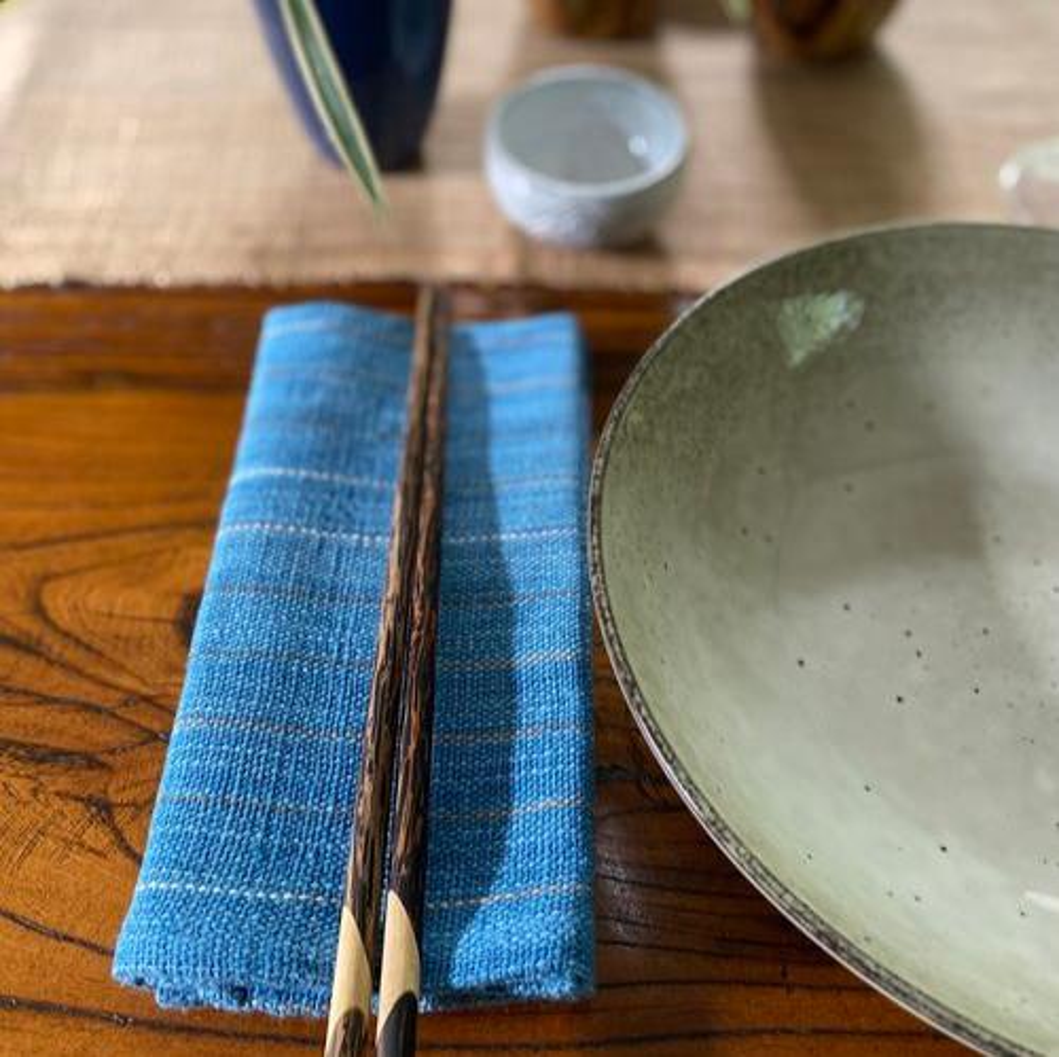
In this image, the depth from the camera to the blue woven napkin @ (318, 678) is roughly 440 millimeters.
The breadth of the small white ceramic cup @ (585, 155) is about 66 millimeters.
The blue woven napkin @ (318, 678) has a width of 99 millimeters.
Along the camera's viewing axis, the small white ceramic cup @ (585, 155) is 589 millimeters out.
